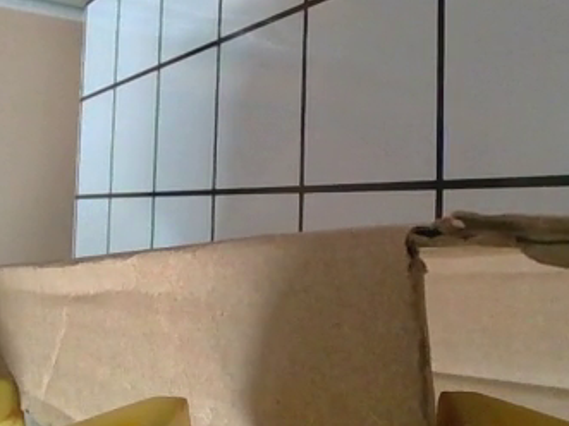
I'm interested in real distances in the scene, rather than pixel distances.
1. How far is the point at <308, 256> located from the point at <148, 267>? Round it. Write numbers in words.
Six centimetres.
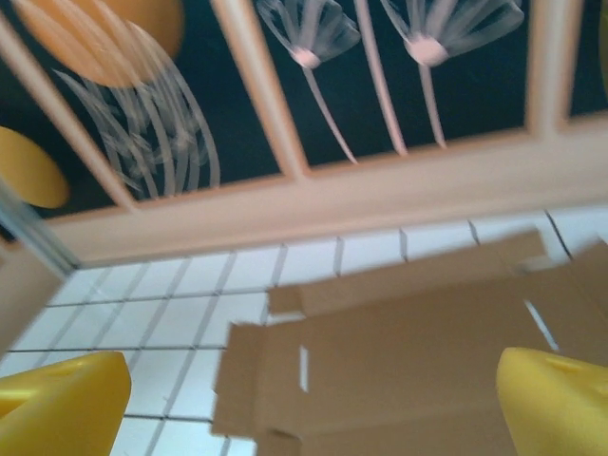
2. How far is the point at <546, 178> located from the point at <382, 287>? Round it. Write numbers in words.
Twenty-eight centimetres.
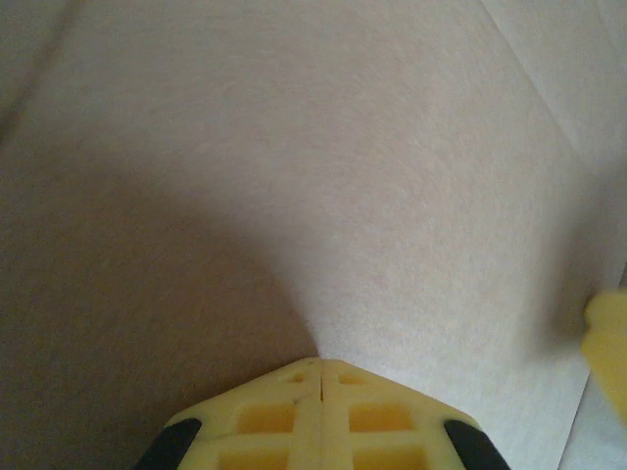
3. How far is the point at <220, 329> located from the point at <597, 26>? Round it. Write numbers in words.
Eighteen centimetres.
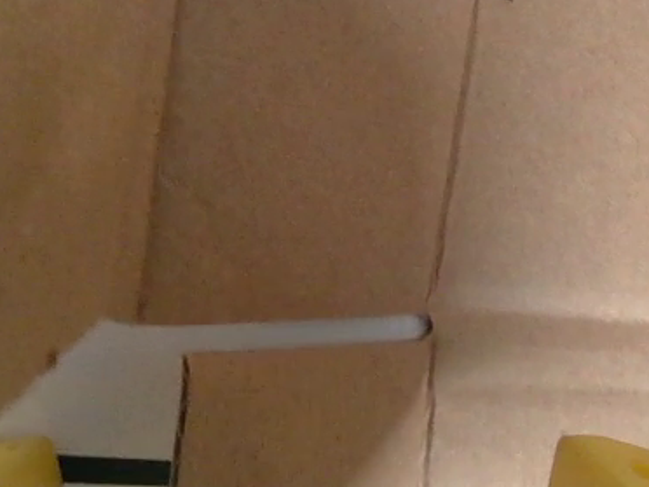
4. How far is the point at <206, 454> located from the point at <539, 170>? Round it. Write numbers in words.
Seven centimetres.
